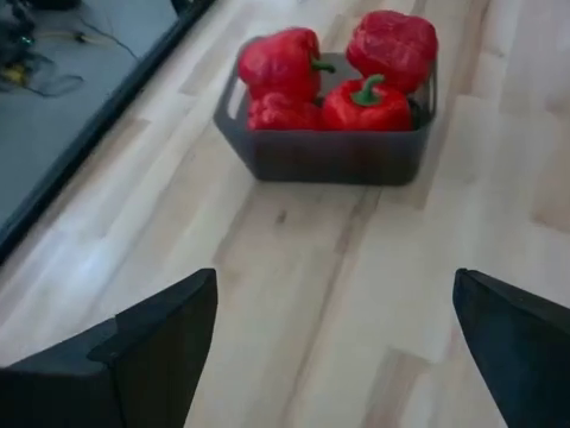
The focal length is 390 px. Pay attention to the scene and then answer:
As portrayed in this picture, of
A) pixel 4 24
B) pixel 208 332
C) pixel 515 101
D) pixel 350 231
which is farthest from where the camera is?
pixel 4 24

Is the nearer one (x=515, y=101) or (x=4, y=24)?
(x=515, y=101)

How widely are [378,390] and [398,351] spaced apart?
1.31 inches

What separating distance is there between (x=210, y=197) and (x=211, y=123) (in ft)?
0.373

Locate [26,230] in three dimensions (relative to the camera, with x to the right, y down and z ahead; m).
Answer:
(-0.295, 0.018, 0.450)

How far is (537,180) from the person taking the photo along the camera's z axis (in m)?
0.342

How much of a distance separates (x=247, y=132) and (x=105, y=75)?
2267 mm

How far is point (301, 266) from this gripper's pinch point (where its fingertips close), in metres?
0.242

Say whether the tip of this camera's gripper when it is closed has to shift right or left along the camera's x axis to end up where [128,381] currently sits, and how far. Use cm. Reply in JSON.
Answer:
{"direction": "left", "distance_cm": 4.1}

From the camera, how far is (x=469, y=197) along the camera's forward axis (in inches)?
13.71

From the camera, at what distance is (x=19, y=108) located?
2.255 meters

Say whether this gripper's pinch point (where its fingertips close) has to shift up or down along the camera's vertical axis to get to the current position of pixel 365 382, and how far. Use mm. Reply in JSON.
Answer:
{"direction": "down", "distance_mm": 107}

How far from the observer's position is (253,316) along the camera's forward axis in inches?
13.17

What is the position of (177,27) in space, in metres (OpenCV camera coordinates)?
(-0.162, -0.282, 0.591)

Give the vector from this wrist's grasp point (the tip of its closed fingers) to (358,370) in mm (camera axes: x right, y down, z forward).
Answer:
(41, 100, 183)

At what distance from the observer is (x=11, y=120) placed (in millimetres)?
2208

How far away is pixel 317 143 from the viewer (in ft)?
1.088

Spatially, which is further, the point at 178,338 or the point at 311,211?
the point at 311,211

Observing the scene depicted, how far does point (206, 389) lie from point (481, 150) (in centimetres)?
33.7

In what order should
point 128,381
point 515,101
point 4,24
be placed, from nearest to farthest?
point 128,381
point 515,101
point 4,24

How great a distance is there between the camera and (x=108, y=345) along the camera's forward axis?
0.065 meters

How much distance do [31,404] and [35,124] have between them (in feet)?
8.297

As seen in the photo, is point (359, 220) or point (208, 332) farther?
point (359, 220)

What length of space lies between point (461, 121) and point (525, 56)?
5.01 inches

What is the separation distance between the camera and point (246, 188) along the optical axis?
41.2 centimetres

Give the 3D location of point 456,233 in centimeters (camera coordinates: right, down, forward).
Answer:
(15.2, 1.7, 33.3)

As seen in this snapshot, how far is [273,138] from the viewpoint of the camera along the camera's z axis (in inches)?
13.34
